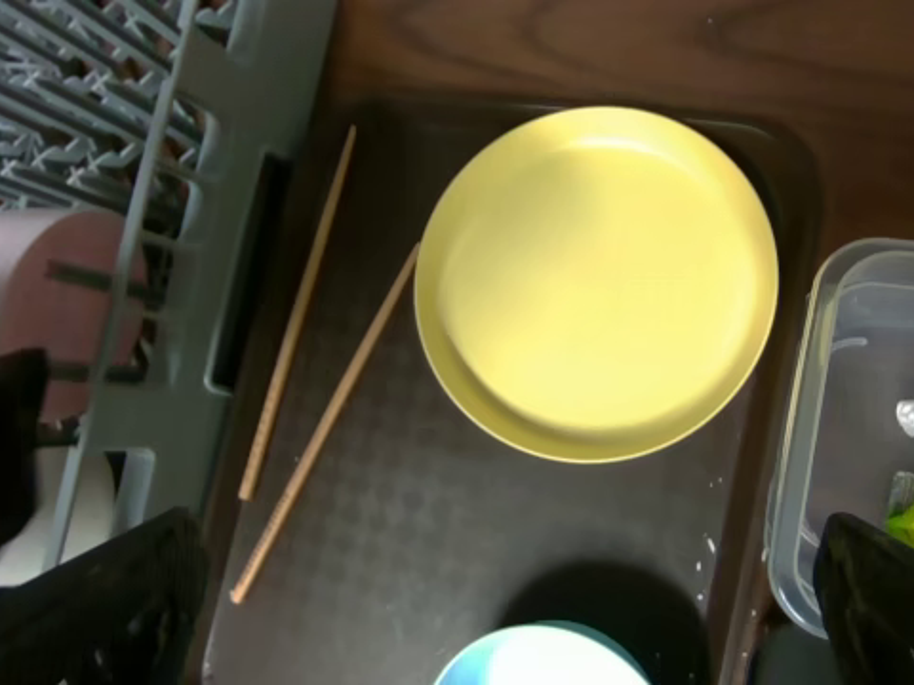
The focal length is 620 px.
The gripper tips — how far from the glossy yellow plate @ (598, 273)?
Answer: 25.6 centimetres
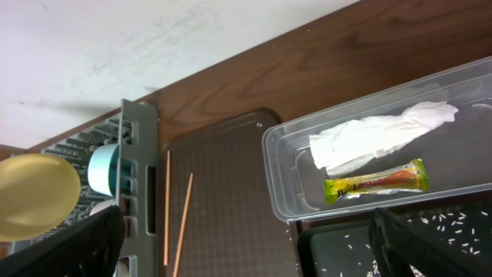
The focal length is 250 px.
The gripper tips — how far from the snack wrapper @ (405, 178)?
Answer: 32.5 centimetres
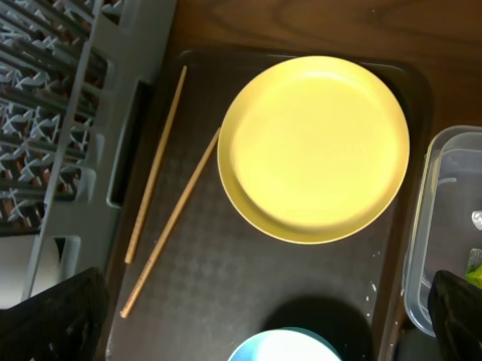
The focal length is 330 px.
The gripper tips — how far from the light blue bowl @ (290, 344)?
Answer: 24.0 centimetres
